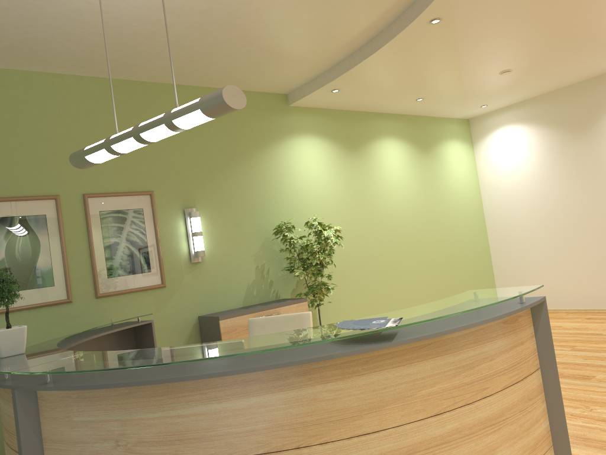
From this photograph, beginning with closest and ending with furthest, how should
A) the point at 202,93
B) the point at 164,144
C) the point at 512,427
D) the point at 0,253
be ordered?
the point at 512,427, the point at 0,253, the point at 164,144, the point at 202,93

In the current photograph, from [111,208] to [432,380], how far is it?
12.8 ft

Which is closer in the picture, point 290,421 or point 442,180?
point 290,421

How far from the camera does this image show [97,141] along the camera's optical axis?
5151 mm

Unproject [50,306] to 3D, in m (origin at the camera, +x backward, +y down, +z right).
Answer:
(-4.70, 0.71, -2.27)

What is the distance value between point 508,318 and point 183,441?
61.6 inches

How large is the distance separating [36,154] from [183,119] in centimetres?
266

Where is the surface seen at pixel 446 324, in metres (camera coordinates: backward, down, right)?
(-2.30, 0.42, 0.63)

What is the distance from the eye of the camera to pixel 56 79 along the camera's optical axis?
4986 millimetres

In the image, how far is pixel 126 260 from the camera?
5.18 metres

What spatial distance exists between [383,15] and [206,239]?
114 inches

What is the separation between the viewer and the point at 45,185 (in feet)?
15.8

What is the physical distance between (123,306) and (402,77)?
13.2 ft

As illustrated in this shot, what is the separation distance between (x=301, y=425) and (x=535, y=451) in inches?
48.5

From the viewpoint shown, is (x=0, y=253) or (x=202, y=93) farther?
(x=202, y=93)

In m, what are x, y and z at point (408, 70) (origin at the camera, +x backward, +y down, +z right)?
(-5.95, -1.78, 1.19)

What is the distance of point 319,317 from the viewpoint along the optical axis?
6.10 meters

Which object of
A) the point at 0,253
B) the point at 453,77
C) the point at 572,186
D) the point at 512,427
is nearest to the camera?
the point at 512,427

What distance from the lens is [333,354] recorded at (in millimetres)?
2003

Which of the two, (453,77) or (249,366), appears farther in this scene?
(453,77)

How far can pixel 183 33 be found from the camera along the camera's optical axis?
14.9 feet

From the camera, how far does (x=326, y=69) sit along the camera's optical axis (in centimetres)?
596

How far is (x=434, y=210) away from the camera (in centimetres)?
819
